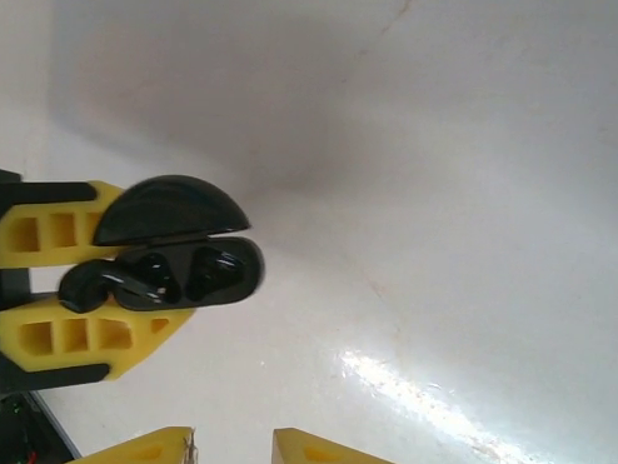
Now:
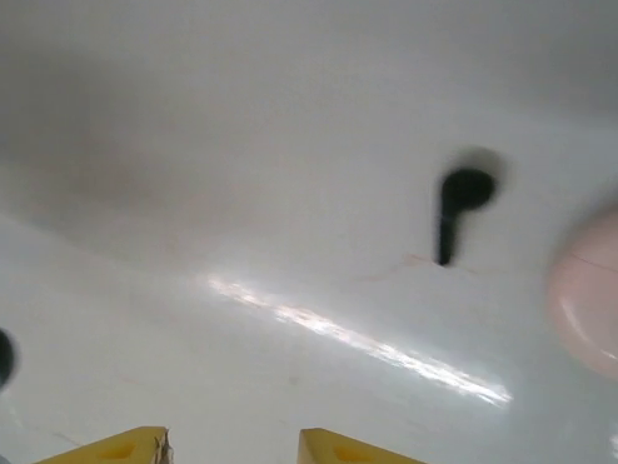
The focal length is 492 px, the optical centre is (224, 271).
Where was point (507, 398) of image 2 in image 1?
out of view
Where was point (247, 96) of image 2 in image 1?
[559, 183]
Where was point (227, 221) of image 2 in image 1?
[492, 341]
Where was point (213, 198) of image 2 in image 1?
[476, 307]
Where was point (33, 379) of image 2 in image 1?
hidden
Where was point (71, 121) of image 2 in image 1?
[294, 191]
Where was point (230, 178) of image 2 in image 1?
[510, 286]
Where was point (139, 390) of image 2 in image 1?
out of view
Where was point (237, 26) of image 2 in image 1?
[560, 92]
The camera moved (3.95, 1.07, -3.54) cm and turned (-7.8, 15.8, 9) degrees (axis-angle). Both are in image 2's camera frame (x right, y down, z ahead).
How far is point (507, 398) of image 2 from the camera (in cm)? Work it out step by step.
Match in image 1: out of view, so can't triangulate
Depth by eye ≈ 16.9 cm
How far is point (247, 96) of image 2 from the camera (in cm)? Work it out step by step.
Match in image 1: (559, 183)
Lens distortion: small
Without the rotation = (559, 183) rotated by (7.8, -15.8, -9) degrees = (377, 90)
Shift in x = 377 - 247 = 130 px
Pixels from centre = 377 - 224 = 153 px
Depth = (focal length * move right - pixels from centre * move ahead) / shift = (492 * 3.95 - 153 * (-3.54)) / 130 = (1943.4 - (-541.62)) / 130 = 2485.02 / 130 = 19.1 cm
